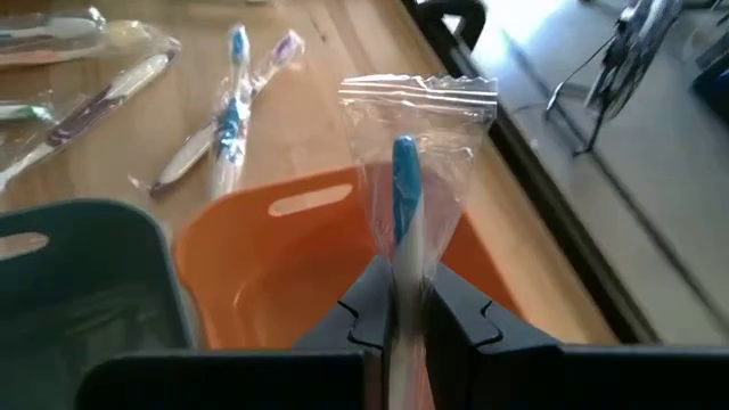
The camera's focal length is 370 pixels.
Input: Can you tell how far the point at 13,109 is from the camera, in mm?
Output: around 249 millimetres
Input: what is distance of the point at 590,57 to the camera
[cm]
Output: around 212.1 centimetres
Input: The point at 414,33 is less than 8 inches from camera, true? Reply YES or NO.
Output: NO
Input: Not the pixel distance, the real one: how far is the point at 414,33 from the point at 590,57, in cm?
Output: around 221.3 centimetres
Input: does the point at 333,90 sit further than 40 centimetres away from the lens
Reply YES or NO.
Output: NO
